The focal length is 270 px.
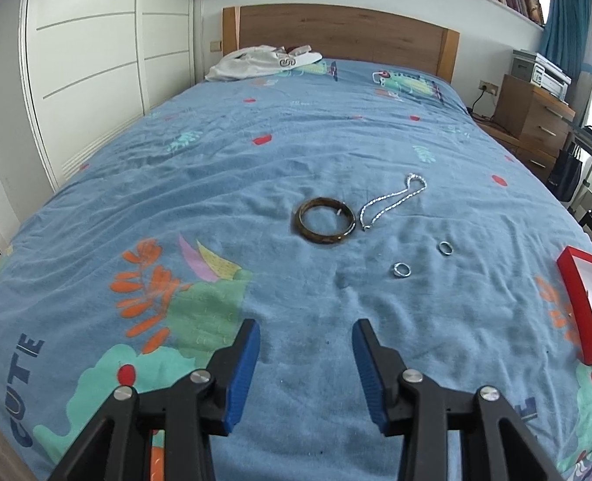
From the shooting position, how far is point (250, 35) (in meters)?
1.381

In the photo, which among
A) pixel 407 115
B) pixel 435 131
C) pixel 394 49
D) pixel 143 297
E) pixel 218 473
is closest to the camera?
pixel 218 473

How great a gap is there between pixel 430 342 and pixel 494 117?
211.9cm

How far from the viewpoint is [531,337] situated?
0.202 m

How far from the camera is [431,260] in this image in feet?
0.940

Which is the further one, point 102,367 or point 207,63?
point 207,63

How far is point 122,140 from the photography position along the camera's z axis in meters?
0.605

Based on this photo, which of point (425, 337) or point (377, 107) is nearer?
point (425, 337)

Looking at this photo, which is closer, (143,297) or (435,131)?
(143,297)

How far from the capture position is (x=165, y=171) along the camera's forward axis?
42.2 cm

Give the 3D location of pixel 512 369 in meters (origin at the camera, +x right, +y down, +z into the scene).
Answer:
(0.220, 0.128, 0.182)

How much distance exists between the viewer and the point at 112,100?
0.910 meters

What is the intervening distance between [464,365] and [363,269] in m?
0.147

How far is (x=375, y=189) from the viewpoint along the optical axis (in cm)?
38.5

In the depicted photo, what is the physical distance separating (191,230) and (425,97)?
1297 millimetres

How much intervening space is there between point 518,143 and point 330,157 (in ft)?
5.517

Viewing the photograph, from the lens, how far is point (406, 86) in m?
1.112

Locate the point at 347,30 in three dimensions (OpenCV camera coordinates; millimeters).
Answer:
(306, -1335, 1294)

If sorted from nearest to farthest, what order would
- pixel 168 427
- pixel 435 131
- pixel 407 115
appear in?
pixel 168 427 → pixel 435 131 → pixel 407 115

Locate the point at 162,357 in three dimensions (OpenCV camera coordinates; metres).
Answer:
(-0.122, 0.103, 0.205)

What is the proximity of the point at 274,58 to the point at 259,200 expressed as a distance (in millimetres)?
1202

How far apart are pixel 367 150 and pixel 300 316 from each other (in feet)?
1.240

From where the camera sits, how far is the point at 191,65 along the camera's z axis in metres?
1.557
